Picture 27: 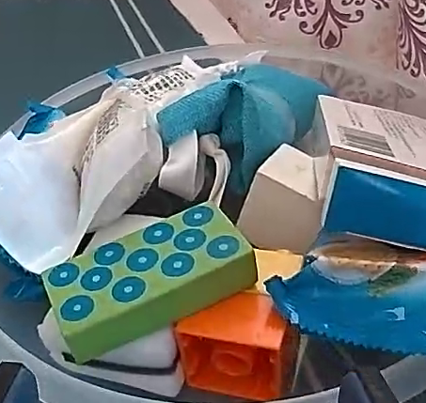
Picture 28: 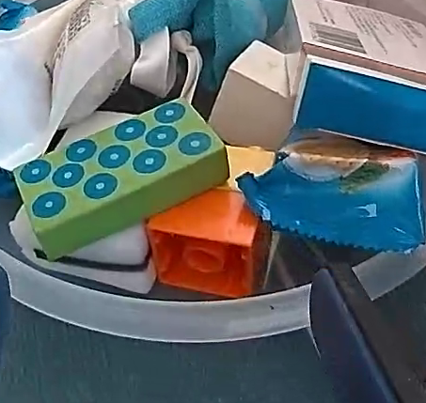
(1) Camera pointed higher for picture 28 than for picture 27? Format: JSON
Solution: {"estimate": "no"}
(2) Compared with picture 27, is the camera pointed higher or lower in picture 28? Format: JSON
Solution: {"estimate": "lower"}
